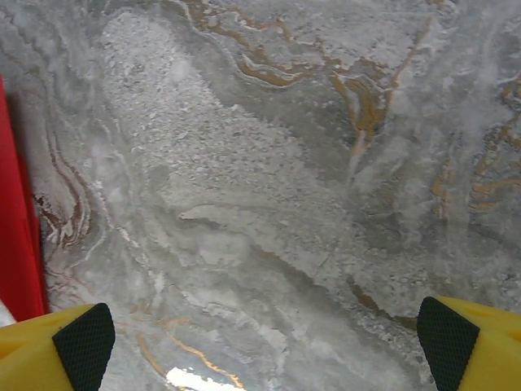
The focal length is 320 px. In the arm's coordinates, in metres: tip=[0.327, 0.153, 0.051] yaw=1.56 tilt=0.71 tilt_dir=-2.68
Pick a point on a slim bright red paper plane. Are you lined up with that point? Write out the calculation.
Slim bright red paper plane: at (22, 283)
Going straight down, the gripper lands at: (298, 298)
Error right in the picture ≈ -0.156 m
Error up in the picture ≈ 0.003 m
Picture right, in the arm's axes = (cos(yaw), sin(yaw)) = (cos(1.56), sin(1.56)) = (0.011, 1.000)
Picture up, in the arm's axes = (-sin(yaw), cos(yaw)) = (-1.000, 0.011)
Move = error right × picture right + error up × picture up = -0.156 × (0.011, 1.000) + 0.003 × (-1.000, 0.011) = (-0.005, -0.156) m
Target = tip + move = (0.327, 0.153) + (-0.005, -0.156) = (0.322, -0.003) m
Length of the move = √((-0.005)² + (-0.156)²) = 0.156 m
Lined up (within 0.02 m)? 0.156 ≥ 0.02, so no
